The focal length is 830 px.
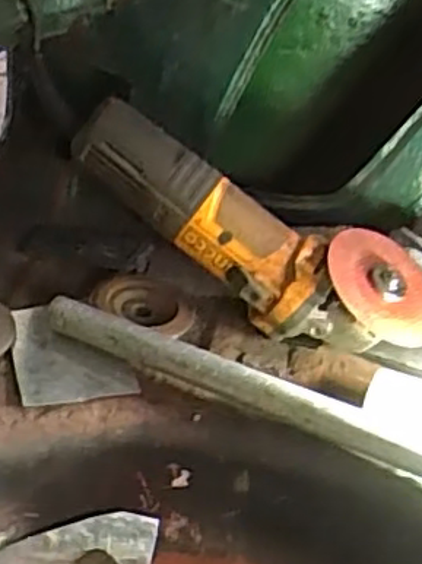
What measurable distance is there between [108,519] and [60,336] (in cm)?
14.6

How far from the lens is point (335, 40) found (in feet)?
2.436

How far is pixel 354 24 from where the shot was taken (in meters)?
0.734

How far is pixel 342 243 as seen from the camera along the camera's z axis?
617 millimetres

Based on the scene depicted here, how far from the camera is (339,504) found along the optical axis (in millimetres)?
580

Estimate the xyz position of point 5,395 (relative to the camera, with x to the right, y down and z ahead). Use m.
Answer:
(-0.152, 0.083, 0.594)

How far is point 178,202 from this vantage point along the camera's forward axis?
603 millimetres

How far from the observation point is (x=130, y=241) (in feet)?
2.395

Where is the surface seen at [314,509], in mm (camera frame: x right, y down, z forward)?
(75, 163, 589)

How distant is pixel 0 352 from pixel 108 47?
274 millimetres

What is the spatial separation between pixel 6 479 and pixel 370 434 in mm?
256

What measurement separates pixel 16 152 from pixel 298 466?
371 millimetres

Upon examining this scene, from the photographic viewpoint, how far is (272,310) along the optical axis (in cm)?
61.9

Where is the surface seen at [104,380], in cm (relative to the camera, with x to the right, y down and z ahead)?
(-7.9, 7.3, 60.8)

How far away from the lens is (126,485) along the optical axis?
60.8 centimetres

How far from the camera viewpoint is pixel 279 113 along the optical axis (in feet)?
2.639
